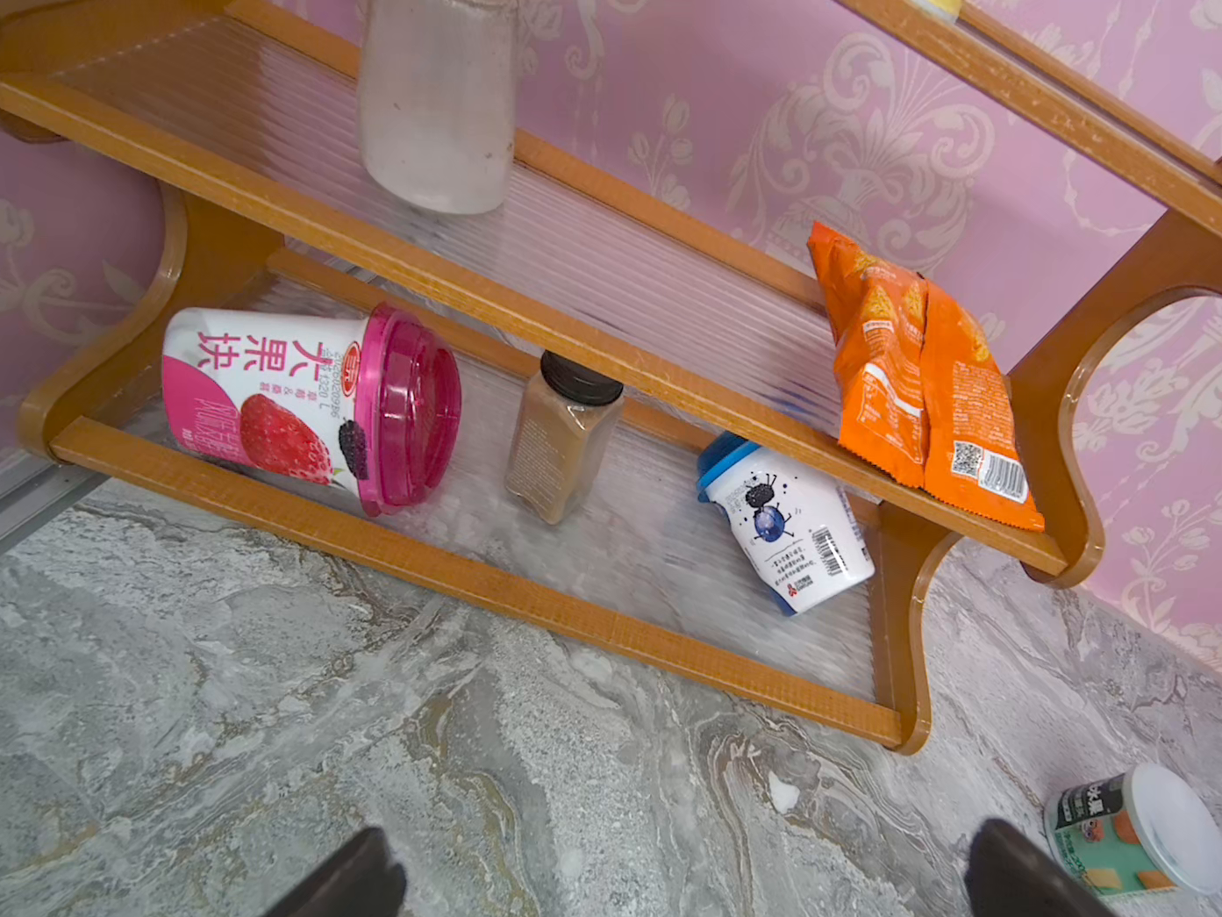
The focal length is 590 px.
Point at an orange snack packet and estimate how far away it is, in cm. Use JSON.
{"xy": [876, 296], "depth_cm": 28.1}
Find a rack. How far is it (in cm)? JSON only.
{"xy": [197, 88], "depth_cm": 25.1}
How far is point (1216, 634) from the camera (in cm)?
61.3
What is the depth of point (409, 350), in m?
0.276
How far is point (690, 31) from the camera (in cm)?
42.0
